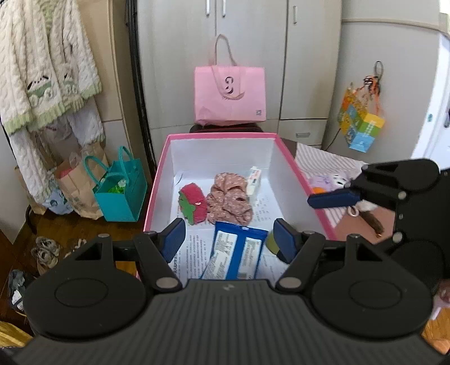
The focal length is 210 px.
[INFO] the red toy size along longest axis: 6.4cm.
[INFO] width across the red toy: 4.6cm.
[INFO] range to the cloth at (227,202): 32.8cm.
